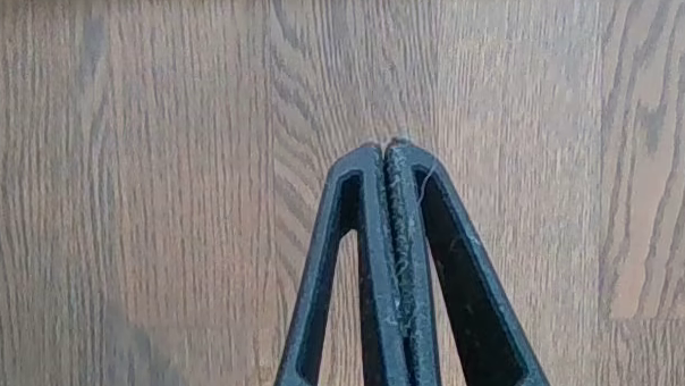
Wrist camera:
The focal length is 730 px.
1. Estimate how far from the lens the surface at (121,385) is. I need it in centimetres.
56.5 centimetres.
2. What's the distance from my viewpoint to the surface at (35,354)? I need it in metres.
0.563 metres.
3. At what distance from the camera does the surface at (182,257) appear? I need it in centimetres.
55.7 centimetres.
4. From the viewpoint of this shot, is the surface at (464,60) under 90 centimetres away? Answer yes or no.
Yes.
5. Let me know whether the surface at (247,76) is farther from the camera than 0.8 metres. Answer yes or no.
No.
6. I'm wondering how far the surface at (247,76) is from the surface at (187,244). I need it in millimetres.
135 millimetres.
